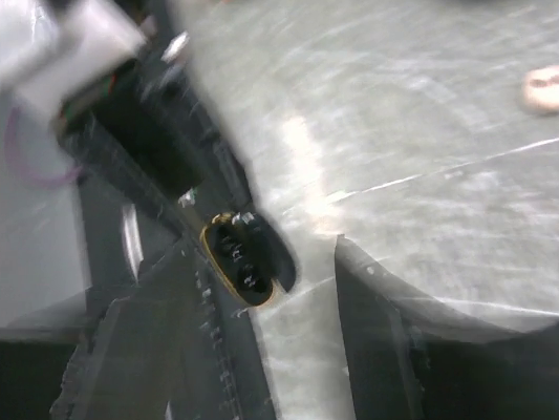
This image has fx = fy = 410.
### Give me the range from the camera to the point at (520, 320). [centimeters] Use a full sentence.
The point at (520, 320) appears at a camera distance of 42.2 centimeters.

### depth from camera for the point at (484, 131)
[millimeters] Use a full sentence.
The range from the camera to the point at (484, 131) is 485 millimeters.

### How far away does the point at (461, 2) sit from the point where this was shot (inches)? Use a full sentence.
The point at (461, 2) is at a depth of 21.3 inches.

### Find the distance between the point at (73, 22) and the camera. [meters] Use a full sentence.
The camera sees the point at (73, 22) at a depth of 0.166 meters.

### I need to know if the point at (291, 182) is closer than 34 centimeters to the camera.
no

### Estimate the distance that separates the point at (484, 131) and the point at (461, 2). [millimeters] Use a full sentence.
The Euclidean distance from the point at (484, 131) to the point at (461, 2) measures 193 millimeters.

